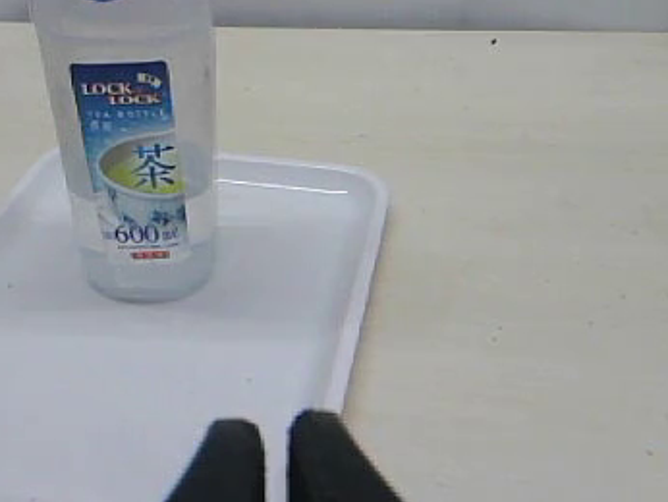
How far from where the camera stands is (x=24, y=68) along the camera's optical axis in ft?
2.155

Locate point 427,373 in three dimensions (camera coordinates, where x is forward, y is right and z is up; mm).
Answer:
(414, 40, -53)

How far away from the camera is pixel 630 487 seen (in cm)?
37.0

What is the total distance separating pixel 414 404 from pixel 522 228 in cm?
15.1

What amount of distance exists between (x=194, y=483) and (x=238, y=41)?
643mm

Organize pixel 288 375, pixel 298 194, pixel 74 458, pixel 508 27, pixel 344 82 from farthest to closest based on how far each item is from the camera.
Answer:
pixel 508 27
pixel 344 82
pixel 298 194
pixel 288 375
pixel 74 458

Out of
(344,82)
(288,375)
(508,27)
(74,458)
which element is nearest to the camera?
(74,458)

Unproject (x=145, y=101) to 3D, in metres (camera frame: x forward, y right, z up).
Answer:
(0.369, -0.074, 0.059)

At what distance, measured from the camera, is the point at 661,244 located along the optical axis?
506mm

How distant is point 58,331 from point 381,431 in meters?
0.153

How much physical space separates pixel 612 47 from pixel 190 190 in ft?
1.383

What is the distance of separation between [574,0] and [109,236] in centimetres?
45.6

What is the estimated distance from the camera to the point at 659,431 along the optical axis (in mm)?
394

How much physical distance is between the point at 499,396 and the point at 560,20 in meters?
0.420

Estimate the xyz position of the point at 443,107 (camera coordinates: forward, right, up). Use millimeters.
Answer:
(629, 70, 93)

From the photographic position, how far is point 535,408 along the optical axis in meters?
0.400

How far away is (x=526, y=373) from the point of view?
0.418 meters

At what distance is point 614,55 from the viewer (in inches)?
27.87

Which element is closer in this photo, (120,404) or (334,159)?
(120,404)

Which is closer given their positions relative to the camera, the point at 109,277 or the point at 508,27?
the point at 109,277

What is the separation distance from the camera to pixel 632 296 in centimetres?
46.7

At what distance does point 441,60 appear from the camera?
691 mm

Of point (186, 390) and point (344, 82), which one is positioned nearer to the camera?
point (186, 390)
